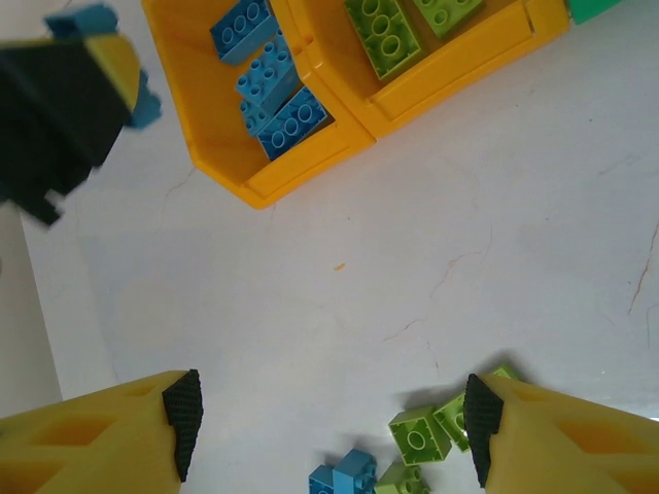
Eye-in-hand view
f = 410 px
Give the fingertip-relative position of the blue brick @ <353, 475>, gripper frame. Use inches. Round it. right: 1 in; down: 9 in; forward: 5 in
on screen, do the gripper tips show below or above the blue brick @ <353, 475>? above
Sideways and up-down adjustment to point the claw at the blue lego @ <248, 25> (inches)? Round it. left: 3 in; up: 3 in
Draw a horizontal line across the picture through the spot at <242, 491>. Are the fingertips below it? no
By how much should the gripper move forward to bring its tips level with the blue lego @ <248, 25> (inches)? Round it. 12 in
